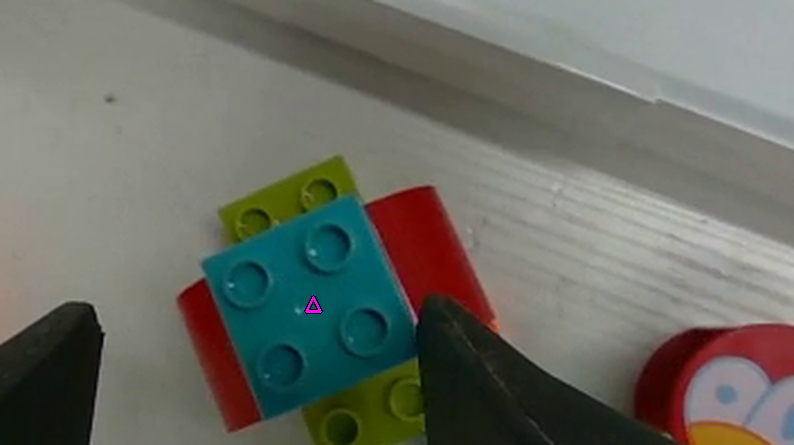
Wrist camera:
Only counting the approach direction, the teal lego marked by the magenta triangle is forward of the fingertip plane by 7 millimeters.
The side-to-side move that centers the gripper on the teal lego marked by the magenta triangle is 10 millimeters to the right.
